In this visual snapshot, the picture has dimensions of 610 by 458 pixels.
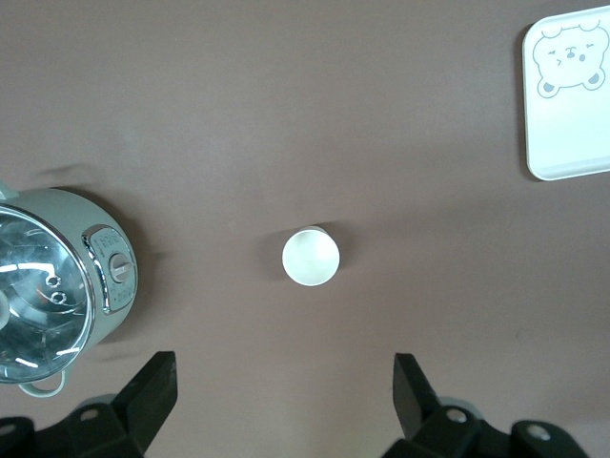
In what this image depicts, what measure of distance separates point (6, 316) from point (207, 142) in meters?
0.333

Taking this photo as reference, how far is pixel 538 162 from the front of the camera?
0.540 meters

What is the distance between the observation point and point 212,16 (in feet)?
1.673

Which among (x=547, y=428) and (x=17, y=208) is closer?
(x=547, y=428)

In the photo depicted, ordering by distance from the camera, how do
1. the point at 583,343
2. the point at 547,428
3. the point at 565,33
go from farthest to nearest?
the point at 583,343, the point at 565,33, the point at 547,428

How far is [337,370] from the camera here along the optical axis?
2.038 ft

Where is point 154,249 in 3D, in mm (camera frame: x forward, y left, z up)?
(582, 242, -26)

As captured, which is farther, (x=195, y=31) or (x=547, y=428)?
(x=195, y=31)

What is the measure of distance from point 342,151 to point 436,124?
141 millimetres

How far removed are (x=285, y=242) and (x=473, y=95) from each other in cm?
34.8

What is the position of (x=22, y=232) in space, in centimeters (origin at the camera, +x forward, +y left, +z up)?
(51.4, 40.1, 0.1)

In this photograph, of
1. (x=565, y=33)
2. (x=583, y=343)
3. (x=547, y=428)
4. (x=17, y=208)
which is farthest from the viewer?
(x=583, y=343)

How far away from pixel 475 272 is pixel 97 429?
0.579m

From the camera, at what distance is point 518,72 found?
51.8 cm

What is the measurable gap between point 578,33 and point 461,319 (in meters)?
0.440

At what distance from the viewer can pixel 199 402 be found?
638 mm

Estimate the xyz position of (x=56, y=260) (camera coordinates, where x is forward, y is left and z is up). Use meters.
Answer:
(0.523, 0.359, -0.040)

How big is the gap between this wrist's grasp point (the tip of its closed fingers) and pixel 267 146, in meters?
0.429

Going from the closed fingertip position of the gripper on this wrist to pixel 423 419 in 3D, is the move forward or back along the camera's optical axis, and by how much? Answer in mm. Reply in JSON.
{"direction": "back", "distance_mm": 51}

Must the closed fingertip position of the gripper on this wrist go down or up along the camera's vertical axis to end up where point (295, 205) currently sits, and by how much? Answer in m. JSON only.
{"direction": "up", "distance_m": 0.104}

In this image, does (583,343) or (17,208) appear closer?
(17,208)

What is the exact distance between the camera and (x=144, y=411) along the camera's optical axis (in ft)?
0.408

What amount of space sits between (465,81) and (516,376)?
484mm

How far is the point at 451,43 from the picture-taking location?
0.512 metres

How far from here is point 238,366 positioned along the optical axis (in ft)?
2.042

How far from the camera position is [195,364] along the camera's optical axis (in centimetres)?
62.3

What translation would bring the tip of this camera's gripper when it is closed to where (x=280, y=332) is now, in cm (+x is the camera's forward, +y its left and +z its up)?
(44.4, 3.5, -10.1)
